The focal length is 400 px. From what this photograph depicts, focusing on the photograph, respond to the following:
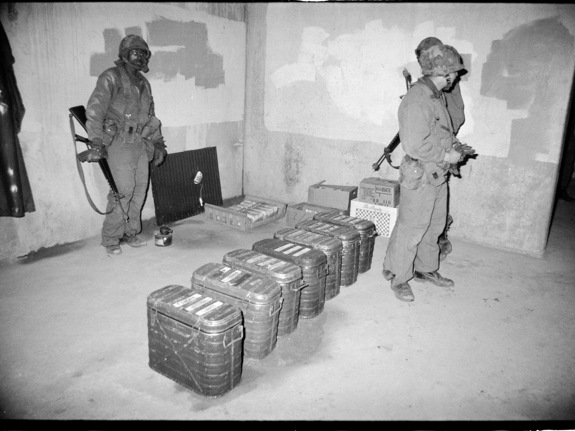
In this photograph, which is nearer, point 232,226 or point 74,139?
point 74,139

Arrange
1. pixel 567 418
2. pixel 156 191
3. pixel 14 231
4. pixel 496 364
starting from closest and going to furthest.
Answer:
pixel 567 418 → pixel 496 364 → pixel 14 231 → pixel 156 191

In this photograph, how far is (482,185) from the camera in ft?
15.5

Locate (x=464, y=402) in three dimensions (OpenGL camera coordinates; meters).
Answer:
(1.05, -1.11, -2.36)

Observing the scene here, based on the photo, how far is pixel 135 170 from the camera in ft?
14.2

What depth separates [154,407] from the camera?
2.27 metres

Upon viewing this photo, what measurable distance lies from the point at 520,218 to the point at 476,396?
9.37ft

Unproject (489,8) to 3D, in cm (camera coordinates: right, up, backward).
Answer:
(218, 225, -430)

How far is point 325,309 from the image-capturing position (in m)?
3.34

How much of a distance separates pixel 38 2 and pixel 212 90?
7.38ft

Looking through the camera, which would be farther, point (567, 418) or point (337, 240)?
point (337, 240)

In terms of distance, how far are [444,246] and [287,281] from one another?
2.48 m

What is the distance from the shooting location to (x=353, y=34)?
16.9ft

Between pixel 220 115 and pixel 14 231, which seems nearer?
pixel 14 231

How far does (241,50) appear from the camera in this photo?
601cm

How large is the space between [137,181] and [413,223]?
289 centimetres

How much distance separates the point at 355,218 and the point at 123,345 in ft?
7.49

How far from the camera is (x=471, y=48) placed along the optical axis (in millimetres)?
4458

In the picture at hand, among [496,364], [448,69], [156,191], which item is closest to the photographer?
[496,364]

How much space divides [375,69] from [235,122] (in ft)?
7.33

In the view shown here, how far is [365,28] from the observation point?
16.5 ft

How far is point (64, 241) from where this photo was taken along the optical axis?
441cm

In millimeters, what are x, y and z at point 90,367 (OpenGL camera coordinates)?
(-1222, -949, -2564)
